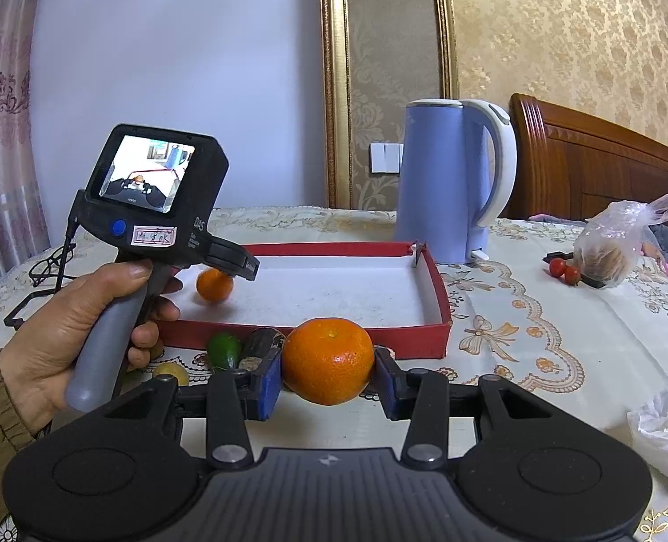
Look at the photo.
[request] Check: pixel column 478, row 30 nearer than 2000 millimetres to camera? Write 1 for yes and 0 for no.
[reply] 1
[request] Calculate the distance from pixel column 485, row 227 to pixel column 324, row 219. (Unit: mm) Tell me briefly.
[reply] The distance of pixel column 485, row 227 from pixel column 324, row 219 is about 344 millimetres.
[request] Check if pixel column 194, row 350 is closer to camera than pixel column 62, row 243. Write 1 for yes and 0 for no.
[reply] 1
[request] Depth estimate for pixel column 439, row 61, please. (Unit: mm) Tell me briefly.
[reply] From where the picture was taken, pixel column 439, row 61 is about 837 millimetres away.
